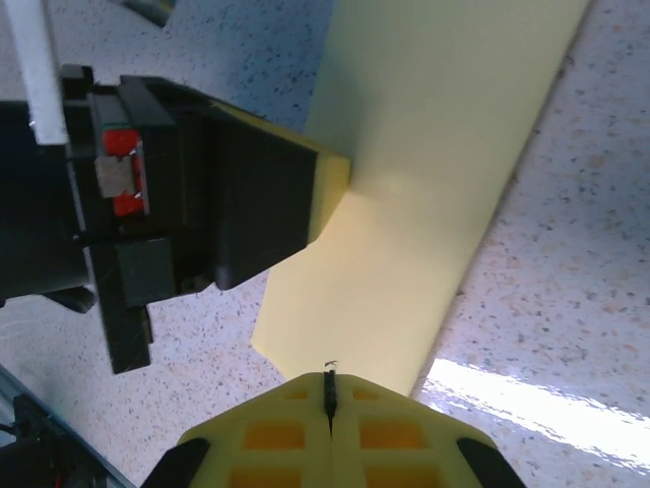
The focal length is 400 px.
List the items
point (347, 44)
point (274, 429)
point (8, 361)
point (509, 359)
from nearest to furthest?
point (274, 429)
point (509, 359)
point (347, 44)
point (8, 361)

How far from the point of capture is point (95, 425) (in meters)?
0.364

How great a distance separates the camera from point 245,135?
116 mm

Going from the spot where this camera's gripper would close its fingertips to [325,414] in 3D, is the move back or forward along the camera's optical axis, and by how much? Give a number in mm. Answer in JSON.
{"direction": "back", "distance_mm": 22}

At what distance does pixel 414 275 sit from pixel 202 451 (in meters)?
0.118

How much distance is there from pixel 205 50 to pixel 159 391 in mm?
233

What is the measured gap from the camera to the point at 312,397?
0.256 ft

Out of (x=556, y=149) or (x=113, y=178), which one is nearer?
(x=113, y=178)

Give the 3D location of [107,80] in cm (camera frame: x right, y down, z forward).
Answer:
(-15.6, -11.9, 27.9)

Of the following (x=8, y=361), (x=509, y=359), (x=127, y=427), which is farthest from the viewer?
(x=8, y=361)

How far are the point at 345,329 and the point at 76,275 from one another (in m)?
0.113

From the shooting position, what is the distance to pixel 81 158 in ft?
0.286

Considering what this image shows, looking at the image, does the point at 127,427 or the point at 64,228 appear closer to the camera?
the point at 64,228

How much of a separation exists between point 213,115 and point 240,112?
0.088ft

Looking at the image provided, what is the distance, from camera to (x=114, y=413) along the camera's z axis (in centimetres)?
33.9

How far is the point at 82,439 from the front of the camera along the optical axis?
15.26 inches

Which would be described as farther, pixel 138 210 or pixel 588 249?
pixel 588 249

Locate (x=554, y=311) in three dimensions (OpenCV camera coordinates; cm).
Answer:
(7.7, 2.2, 13.4)

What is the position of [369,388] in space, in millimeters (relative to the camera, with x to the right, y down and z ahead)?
(9, 29, 81)

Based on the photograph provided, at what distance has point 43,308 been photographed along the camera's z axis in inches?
15.90

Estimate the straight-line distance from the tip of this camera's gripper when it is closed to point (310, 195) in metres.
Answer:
0.070

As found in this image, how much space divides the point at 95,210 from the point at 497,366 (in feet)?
0.459

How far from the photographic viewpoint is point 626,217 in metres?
0.120

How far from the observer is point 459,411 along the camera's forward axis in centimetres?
15.8

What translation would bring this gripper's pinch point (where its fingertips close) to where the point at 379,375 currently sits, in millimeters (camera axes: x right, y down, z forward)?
(22, 23, 85)

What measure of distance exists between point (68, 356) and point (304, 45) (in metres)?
0.370

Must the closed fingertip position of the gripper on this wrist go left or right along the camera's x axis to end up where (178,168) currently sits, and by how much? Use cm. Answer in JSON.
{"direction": "left", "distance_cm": 3.5}
